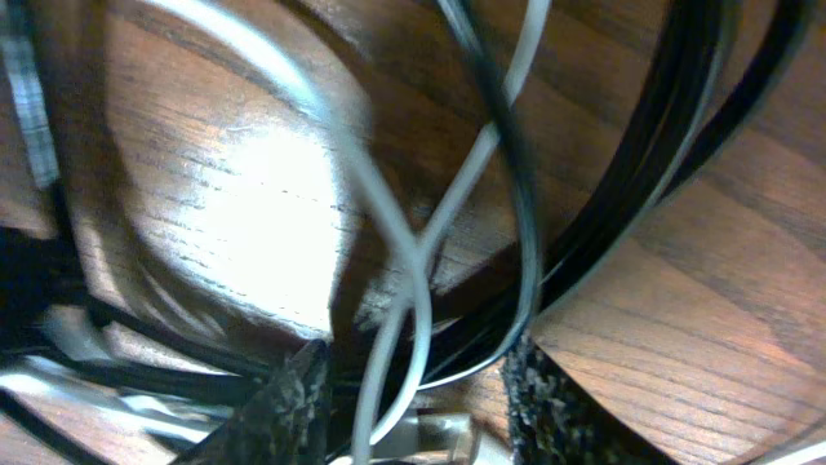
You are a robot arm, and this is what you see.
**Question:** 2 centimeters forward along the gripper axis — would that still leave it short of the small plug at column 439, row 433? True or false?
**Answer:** false

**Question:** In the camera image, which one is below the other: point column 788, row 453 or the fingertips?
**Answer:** point column 788, row 453

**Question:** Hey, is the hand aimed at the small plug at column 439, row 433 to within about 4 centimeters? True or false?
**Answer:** true

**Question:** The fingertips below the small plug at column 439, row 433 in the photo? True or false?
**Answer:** false

